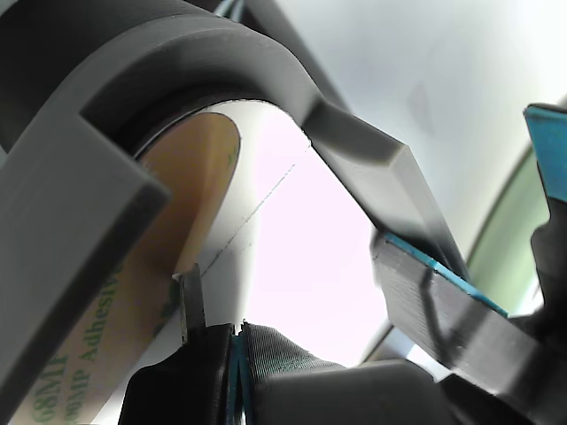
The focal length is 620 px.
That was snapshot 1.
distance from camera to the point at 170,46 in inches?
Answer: about 3.6 inches
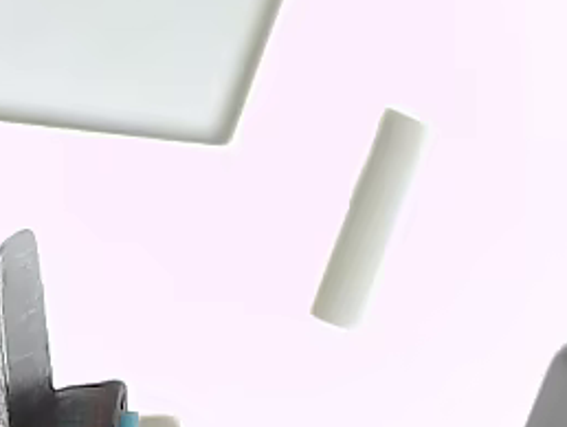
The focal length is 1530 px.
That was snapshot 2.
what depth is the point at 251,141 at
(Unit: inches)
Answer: about 13.1 inches
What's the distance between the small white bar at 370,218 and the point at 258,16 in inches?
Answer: about 2.8 inches
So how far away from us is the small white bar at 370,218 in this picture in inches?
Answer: about 14.5 inches
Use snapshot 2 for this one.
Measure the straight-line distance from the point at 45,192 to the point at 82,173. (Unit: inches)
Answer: about 0.4 inches
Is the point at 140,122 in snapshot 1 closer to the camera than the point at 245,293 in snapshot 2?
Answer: yes
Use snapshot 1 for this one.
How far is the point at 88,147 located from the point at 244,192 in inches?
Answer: about 1.5 inches
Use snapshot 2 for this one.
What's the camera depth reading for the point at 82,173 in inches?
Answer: about 11.7 inches
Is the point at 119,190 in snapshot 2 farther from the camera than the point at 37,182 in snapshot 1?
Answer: yes
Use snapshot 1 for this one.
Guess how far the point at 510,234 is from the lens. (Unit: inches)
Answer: about 20.1 inches
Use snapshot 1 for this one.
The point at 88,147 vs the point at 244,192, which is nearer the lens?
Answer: the point at 88,147
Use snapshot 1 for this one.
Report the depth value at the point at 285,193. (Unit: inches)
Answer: about 4.8 inches
